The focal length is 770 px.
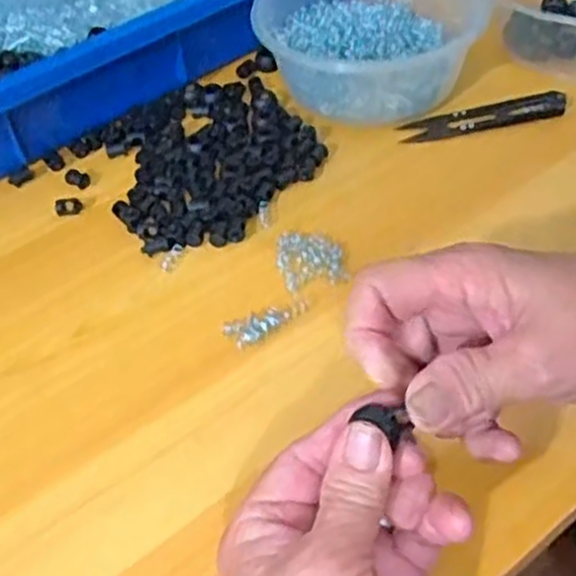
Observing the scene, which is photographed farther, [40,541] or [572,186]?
[572,186]

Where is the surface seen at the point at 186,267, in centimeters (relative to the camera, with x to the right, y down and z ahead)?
(-5.4, -1.1, 40.9)

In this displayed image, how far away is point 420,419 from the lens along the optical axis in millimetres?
247

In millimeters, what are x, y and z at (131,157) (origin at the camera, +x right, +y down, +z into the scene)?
(-97, -81, 476)

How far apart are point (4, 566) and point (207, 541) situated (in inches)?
3.11

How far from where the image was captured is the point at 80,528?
31.4 centimetres

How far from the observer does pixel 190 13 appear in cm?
48.1

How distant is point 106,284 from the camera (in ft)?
1.332

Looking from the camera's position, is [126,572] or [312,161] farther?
[312,161]

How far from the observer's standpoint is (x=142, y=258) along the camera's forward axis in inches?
16.34

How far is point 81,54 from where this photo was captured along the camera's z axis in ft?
1.508

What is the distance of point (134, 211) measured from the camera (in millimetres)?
434

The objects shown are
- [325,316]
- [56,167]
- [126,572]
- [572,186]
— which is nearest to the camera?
[126,572]

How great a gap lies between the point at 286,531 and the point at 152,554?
0.076 m

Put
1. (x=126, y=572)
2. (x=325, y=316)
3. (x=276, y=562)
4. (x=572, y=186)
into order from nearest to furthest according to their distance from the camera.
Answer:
1. (x=276, y=562)
2. (x=126, y=572)
3. (x=325, y=316)
4. (x=572, y=186)

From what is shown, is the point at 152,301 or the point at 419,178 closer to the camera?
the point at 152,301

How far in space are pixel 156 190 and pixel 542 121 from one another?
0.235 metres

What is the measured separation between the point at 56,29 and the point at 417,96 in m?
0.275

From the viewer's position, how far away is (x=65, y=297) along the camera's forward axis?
402 millimetres

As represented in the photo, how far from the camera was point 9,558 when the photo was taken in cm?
30.4

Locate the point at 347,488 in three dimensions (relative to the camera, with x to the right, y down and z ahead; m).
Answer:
(0.019, 0.064, 0.249)

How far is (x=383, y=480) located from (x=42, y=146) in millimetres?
331

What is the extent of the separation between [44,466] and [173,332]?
0.087m
